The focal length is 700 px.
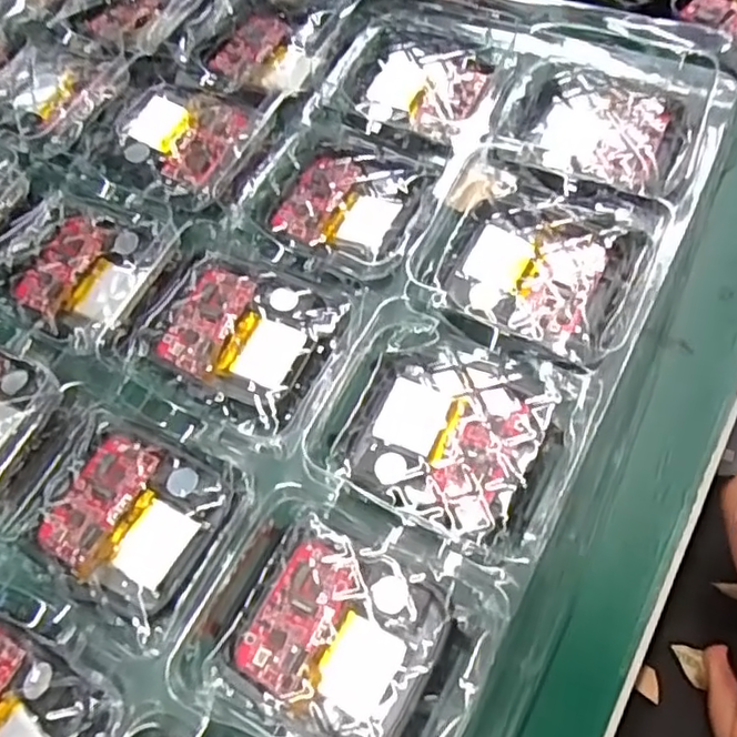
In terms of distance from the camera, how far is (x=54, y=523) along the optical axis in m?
0.161

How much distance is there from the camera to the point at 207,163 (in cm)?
20.6

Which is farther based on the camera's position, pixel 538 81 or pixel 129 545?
pixel 538 81

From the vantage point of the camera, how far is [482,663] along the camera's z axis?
0.438ft

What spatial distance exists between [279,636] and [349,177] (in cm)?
12.3

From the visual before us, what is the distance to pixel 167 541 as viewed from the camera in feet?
0.523

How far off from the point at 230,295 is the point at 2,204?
2.99 inches

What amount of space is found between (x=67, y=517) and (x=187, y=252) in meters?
0.072

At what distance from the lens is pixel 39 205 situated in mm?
198

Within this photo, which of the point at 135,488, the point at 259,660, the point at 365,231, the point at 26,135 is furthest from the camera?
the point at 26,135

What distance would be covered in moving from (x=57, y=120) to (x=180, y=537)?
13.7 centimetres

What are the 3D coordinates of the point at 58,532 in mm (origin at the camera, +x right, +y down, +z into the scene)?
(-71, 38, 160)

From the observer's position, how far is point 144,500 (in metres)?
0.165

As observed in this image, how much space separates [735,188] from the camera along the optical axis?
0.633ft

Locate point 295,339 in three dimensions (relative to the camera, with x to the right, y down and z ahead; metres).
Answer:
(-0.019, -0.008, 0.179)

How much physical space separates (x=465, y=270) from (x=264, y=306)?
0.053 metres

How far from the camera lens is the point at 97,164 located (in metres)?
0.205

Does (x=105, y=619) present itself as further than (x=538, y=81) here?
No

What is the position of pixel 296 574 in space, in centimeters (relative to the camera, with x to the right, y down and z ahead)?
(-1.6, 4.5, 15.2)

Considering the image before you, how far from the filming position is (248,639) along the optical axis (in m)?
0.146

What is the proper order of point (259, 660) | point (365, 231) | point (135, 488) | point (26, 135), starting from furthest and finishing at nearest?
point (26, 135) > point (365, 231) > point (135, 488) > point (259, 660)

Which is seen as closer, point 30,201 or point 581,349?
point 581,349

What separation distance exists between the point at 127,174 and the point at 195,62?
0.049 metres
